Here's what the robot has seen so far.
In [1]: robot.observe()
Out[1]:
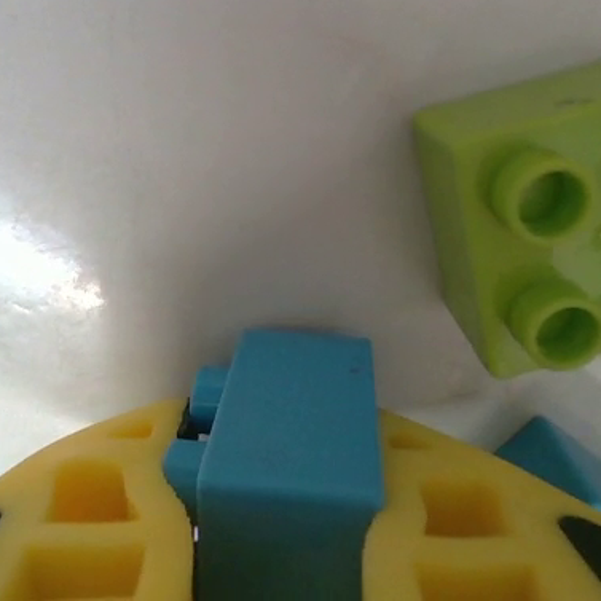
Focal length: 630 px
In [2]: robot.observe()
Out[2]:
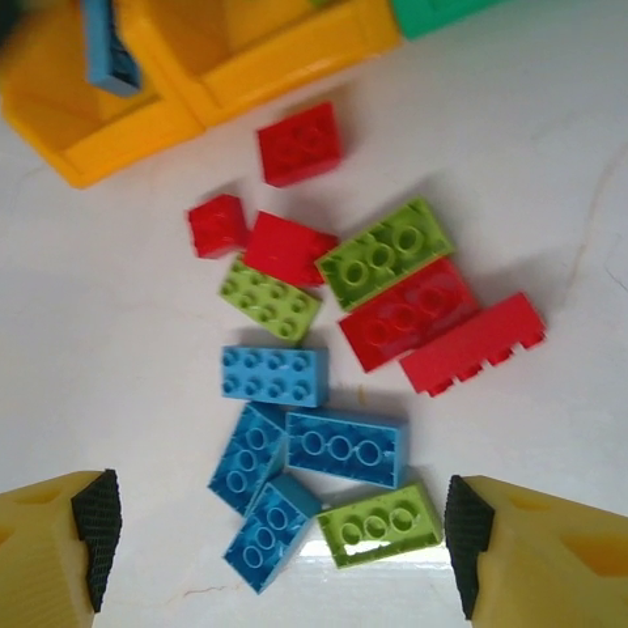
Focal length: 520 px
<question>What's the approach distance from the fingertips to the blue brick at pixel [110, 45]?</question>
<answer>Roughly 31.5 centimetres</answer>
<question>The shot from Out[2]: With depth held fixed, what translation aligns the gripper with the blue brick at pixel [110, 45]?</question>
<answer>11.5 centimetres to the left, 8.0 centimetres up</answer>
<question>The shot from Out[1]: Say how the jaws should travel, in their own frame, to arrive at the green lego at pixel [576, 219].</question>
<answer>3.4 centimetres to the right, 4.0 centimetres up, 0.5 centimetres back</answer>
